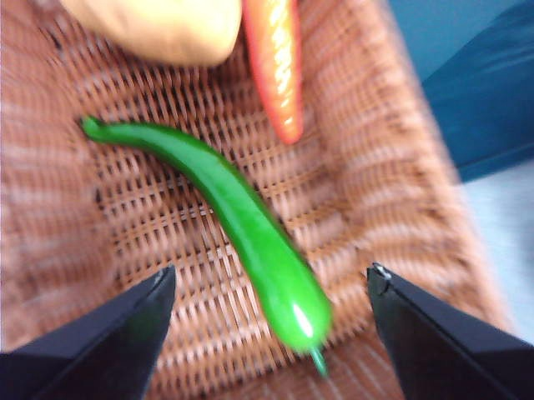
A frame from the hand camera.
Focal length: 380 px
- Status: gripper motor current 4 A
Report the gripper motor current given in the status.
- 4 A
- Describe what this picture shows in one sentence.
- A gripper's dark jaws are over a woven basket holding some produce-like items, including a long glossy green one.
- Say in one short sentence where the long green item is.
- The long green item is in the woven basket.
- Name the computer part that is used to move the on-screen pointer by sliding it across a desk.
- The mouse
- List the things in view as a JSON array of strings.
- ["woven basket", "long green pepper", "orange-red tapered item", "pale yellow rounded item", "blue object", "dark gripper jaws"]
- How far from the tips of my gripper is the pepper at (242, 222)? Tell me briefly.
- Around 6.4 centimetres, I'd say.
